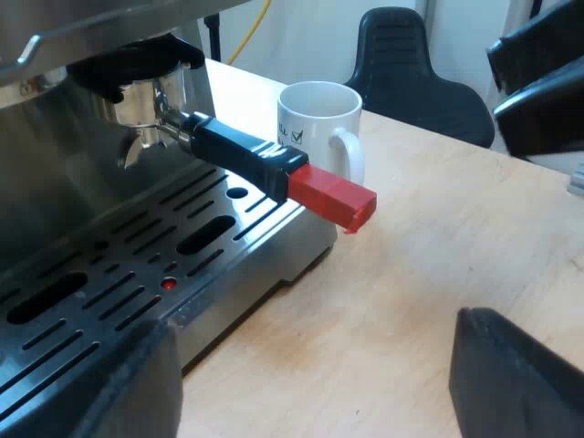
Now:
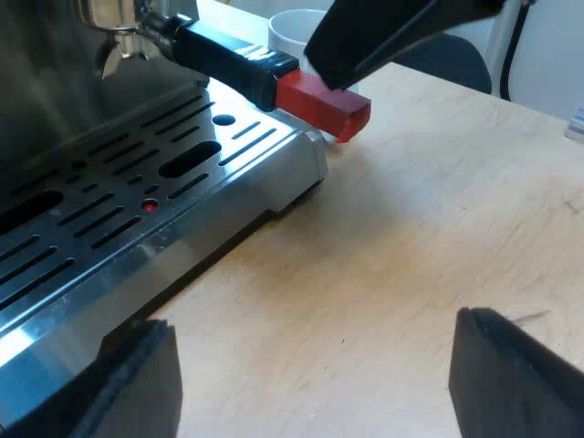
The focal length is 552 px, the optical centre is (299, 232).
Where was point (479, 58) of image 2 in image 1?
[480, 102]
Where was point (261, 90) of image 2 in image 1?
[274, 186]
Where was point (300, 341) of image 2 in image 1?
[316, 413]
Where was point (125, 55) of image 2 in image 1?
[145, 145]
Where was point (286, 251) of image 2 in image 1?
[299, 319]
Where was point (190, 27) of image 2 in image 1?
[207, 126]
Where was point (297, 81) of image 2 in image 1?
[308, 176]
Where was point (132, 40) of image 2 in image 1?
[152, 133]
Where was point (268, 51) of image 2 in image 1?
[280, 147]
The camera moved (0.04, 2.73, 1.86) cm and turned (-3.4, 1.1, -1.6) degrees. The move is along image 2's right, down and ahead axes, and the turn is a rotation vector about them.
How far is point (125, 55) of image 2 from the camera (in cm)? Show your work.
In image 1: (145, 145)
Lens distortion: small
Without the rotation = (145, 145) rotated by (3.4, -1.1, 1.6) degrees = (135, 106)
Disparity in y = 106 - 55 = 51 px
Pixels from centre = 106 - 232 = -126 px
Depth = (focal length * move down - pixels from centre * move ahead) / disparity = (552 * 2.73 - (-126) * 1.86) / 51 = (1506.96 - (-234.36)) / 51 = 1741.32 / 51 = 34.1 cm
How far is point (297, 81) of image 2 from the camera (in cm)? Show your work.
In image 1: (308, 176)
Lens distortion: small
Without the rotation = (308, 176) rotated by (3.4, -1.1, 1.6) degrees = (299, 143)
Disparity in y = 143 - 81 = 62 px
Pixels from centre = 143 - 232 = -89 px
Depth = (focal length * move down - pixels from centre * move ahead) / disparity = (552 * 2.73 - (-89) * 1.86) / 62 = (1506.96 - (-165.54)) / 62 = 1672.5 / 62 = 27.0 cm
